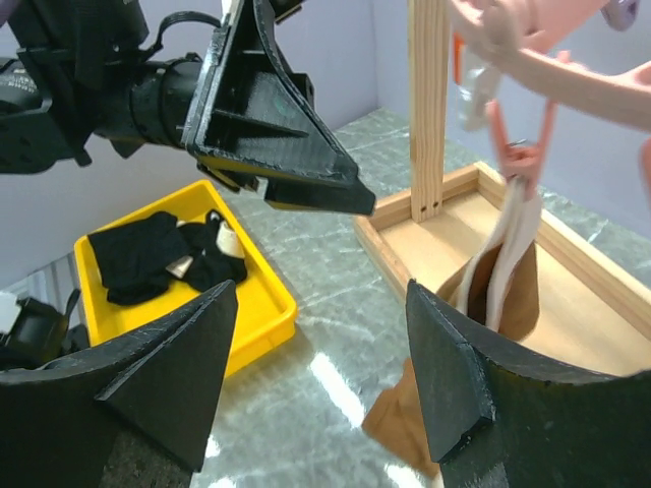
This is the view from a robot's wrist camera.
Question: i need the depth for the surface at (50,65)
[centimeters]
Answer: About 23.9 centimetres from the camera.

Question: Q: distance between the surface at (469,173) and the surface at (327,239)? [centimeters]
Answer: roughly 25.4 centimetres

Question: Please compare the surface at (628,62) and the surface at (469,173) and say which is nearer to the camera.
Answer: Looks like the surface at (628,62).

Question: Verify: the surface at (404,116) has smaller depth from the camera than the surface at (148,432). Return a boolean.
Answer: False

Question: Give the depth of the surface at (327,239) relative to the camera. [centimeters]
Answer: The camera is 65.9 centimetres from the surface at (327,239).

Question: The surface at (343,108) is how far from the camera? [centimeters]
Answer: Maybe 90.1 centimetres.

